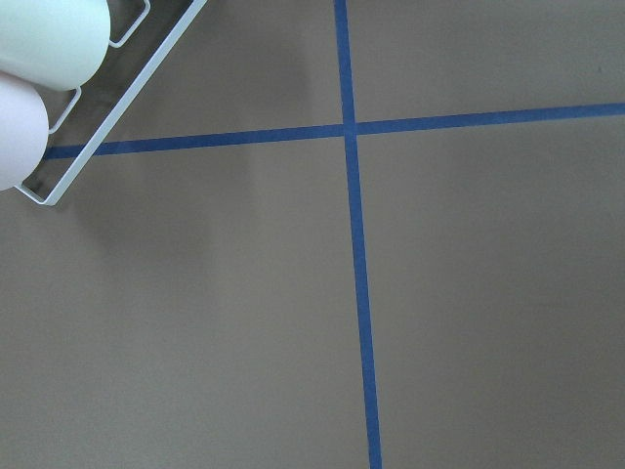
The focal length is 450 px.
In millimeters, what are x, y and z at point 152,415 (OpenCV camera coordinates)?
(-129, 144, 367)

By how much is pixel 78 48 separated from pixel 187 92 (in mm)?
108

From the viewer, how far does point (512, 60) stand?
14.42 inches

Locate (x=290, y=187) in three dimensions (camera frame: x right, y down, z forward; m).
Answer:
(-0.018, -0.041, 0.367)

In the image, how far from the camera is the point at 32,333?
0.37m

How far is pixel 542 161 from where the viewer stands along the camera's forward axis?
36.6cm

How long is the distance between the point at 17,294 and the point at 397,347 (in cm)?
31.2

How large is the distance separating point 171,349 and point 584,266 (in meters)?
0.34

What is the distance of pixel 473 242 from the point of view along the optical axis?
1.200ft

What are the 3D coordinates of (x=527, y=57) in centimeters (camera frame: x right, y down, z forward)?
(17.4, -14.5, 36.6)

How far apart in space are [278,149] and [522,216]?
20.4 cm

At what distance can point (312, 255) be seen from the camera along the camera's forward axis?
0.37m

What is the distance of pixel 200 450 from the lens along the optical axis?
0.37 metres

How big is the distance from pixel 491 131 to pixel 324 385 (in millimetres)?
245

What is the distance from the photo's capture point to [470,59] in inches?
14.43

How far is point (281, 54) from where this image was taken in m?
0.37

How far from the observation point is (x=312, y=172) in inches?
14.45

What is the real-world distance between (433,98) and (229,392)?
11.37 inches
